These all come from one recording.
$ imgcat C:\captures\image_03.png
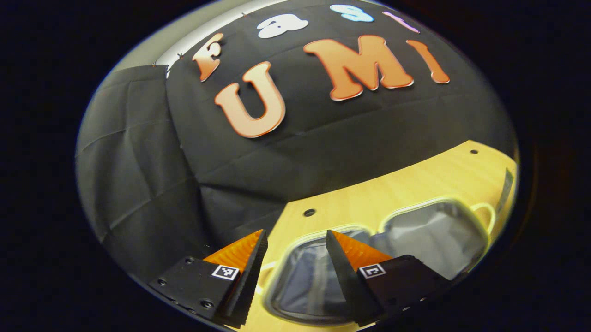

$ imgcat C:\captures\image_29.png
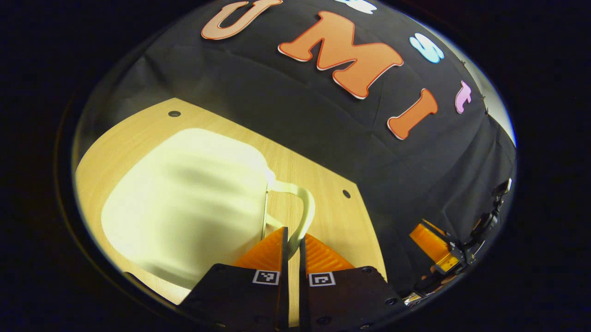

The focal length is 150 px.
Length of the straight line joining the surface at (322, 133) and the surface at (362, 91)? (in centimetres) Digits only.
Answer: 26.0
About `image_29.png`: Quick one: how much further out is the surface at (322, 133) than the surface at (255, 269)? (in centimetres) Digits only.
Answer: 53.3
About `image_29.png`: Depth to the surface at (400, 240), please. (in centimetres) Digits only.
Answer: 70.2
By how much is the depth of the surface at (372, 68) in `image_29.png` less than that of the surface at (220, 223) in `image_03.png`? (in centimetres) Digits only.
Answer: 37.5
